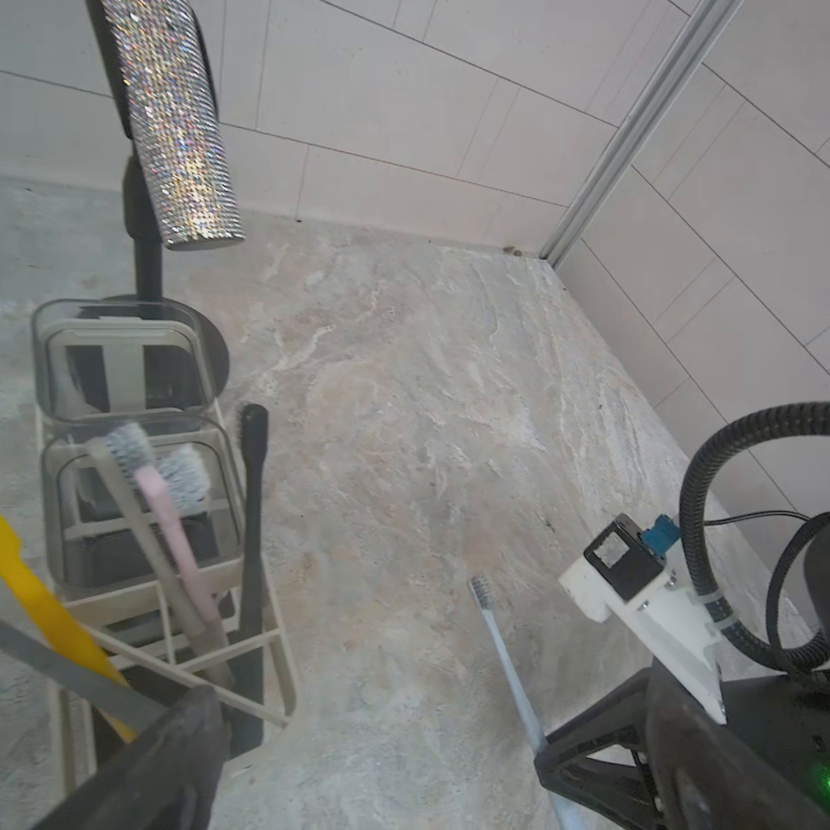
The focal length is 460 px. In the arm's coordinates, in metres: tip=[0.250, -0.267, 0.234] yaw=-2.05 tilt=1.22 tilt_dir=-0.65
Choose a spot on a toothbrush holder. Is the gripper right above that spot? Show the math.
Toothbrush holder: pixel (193, 665)
Going straight down, the gripper lands at: (261, 801)
Error right in the picture ≈ -0.049 m
Error up in the picture ≈ 0.030 m
Picture right, in the arm's axes = (cos(yaw), sin(yaw)) = (cos(-2.05), sin(-2.05)) = (-0.461, -0.887)
Picture up, in the arm's axes = (-sin(yaw), cos(yaw)) = (0.887, -0.461)
Move = error right × picture right + error up × picture up = -0.049 × (-0.461, -0.887) + 0.030 × (0.887, -0.461) = (0.049, 0.030) m
Goal = tip + move = (0.250, -0.267) + (0.049, 0.030) = (0.299, -0.237) m
Distance to move = √(0.049² + 0.030²) = 0.057 m
Lined up (within 0.02 m)? 0.057 ≥ 0.02, so no
